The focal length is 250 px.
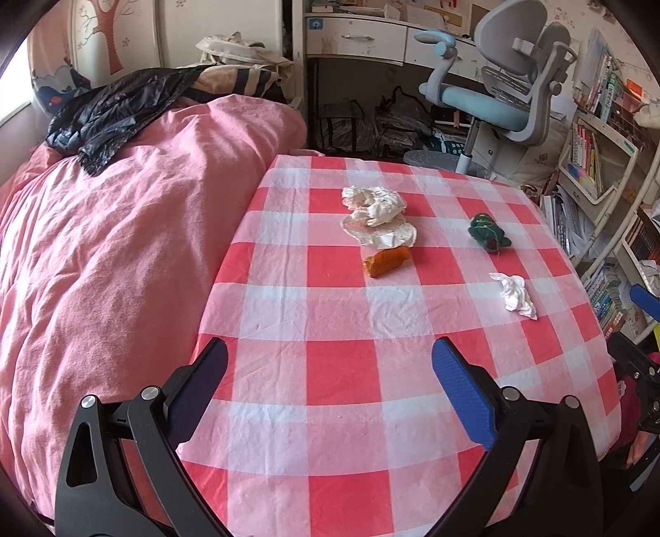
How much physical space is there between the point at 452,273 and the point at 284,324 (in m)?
0.185

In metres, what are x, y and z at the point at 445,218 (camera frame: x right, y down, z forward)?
(0.161, -0.069, 0.319)

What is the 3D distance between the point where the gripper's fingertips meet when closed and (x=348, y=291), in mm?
109

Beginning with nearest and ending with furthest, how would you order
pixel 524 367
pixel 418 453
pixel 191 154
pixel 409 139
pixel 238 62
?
pixel 418 453
pixel 524 367
pixel 191 154
pixel 238 62
pixel 409 139

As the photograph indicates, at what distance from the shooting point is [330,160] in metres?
0.397

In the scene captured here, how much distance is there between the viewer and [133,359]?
150 millimetres

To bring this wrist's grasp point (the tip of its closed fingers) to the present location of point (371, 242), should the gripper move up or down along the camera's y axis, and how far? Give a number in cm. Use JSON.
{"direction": "up", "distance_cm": 6.1}

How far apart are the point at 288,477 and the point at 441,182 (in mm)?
437

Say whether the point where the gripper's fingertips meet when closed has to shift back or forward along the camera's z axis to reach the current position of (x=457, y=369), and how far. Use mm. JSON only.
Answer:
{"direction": "back", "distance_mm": 43}

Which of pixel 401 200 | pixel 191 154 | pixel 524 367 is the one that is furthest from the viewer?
pixel 191 154

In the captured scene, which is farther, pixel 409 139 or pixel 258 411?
pixel 409 139

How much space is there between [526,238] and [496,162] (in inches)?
33.28

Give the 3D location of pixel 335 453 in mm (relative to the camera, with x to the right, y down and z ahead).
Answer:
(5, 129, 145)

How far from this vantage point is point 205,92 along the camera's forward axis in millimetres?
461

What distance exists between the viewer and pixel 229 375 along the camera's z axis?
17.7cm

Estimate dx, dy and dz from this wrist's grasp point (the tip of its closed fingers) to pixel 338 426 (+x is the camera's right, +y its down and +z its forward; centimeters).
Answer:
(0.7, 7.9, 2.8)

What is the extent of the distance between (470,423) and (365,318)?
152 mm

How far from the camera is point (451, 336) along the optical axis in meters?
0.209

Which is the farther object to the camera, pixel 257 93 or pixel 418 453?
pixel 257 93

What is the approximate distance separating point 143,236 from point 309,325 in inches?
7.67

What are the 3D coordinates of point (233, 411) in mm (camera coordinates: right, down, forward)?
(-71, 106, 159)

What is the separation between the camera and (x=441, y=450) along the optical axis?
14.3 centimetres

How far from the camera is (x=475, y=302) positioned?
0.767 feet

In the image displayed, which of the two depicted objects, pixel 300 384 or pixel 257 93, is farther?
pixel 257 93

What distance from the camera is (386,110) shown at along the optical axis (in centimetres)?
127.4

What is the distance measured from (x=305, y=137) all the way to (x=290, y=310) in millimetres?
489

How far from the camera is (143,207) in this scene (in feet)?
0.743
